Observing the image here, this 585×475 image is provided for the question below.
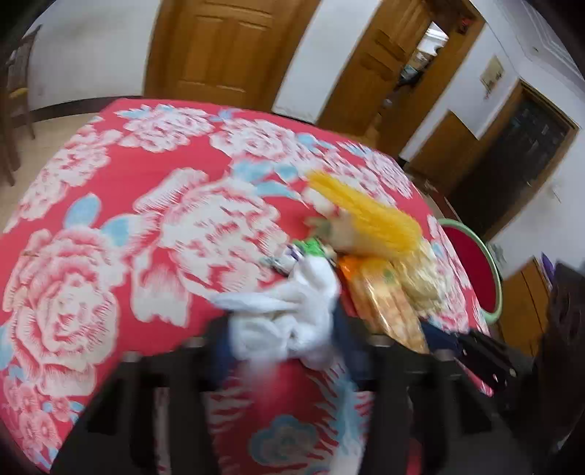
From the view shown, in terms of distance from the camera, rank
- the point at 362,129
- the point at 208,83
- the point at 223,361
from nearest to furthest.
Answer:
the point at 223,361 → the point at 208,83 → the point at 362,129

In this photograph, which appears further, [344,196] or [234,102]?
[234,102]

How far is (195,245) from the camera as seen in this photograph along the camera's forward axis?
14.0cm

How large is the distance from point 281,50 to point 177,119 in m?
1.418

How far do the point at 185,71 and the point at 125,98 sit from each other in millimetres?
492

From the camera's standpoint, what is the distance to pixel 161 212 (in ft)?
0.471

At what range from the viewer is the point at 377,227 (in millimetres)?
134

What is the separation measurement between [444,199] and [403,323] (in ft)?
9.481

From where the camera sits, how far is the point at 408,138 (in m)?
1.784

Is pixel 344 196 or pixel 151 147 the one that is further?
pixel 151 147

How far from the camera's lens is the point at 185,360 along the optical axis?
0.066 meters

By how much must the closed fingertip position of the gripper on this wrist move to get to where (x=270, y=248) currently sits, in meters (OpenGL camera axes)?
(-0.014, 0.030, -0.031)

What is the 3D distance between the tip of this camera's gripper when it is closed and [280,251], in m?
0.043

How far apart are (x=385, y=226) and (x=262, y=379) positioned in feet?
0.381

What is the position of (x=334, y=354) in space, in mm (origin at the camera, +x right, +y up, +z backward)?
(24, -59, -107)

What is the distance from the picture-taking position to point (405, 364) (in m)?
0.063

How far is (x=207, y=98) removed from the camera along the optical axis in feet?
4.582

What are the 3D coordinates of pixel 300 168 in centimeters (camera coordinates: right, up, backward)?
(1.3, 8.3, -24.5)

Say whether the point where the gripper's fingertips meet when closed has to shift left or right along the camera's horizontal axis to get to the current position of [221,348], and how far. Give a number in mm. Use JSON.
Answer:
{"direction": "left", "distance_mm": 26}

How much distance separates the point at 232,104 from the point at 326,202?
5.603 ft

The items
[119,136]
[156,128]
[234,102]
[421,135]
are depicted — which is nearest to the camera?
[119,136]

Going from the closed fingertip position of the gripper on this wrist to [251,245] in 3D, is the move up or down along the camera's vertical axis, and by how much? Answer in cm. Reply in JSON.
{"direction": "up", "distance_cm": 3.3}

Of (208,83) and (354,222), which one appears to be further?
(208,83)

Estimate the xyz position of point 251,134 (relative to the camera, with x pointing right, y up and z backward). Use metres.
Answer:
(-0.049, 0.138, -0.262)

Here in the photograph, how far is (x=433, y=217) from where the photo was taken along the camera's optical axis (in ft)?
1.075

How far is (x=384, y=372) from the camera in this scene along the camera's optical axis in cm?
6.0

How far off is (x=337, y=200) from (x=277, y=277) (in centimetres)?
6.4
